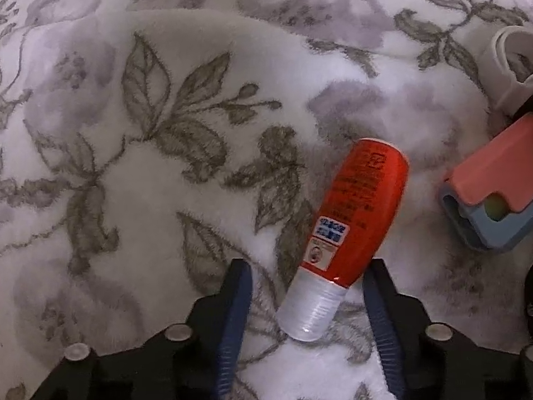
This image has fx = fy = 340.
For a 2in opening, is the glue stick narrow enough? Yes
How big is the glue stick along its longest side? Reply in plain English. Around 3.1in, longest side.
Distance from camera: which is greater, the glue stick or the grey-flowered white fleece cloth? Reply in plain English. The grey-flowered white fleece cloth is the more distant one.
